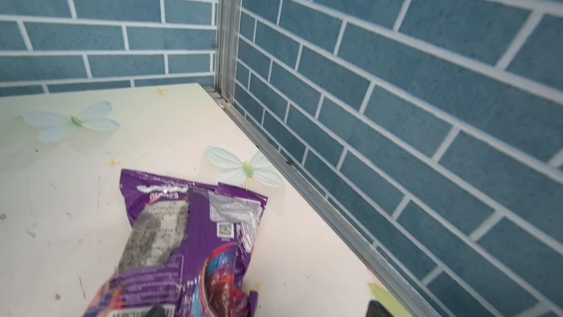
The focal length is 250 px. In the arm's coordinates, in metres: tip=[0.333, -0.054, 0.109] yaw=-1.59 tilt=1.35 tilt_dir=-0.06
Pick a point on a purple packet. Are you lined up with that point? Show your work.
Purple packet: pixel (186, 256)
Where the gripper would land if lowered vertically: below the picture
Offset right in the picture ≈ -0.040 m
Offset up in the picture ≈ 0.047 m
Picture right, in the arm's axes = (cos(yaw), sin(yaw)) = (cos(-1.59), sin(-1.59)) = (-0.019, -1.000)
Picture up, in the arm's axes = (-sin(yaw), cos(yaw)) = (1.000, -0.019)
Move = offset right × picture right + offset up × picture up = -0.040 × (-0.019, -1.000) + 0.047 × (1.000, -0.019) = (0.048, 0.039) m
New position = tip + move = (0.333, -0.054) + (0.048, 0.039) = (0.381, -0.015) m
Distance to move = √(0.048² + 0.039²) = 0.062 m
Lined up (within 0.02 m)? 0.062 ≥ 0.02, so no
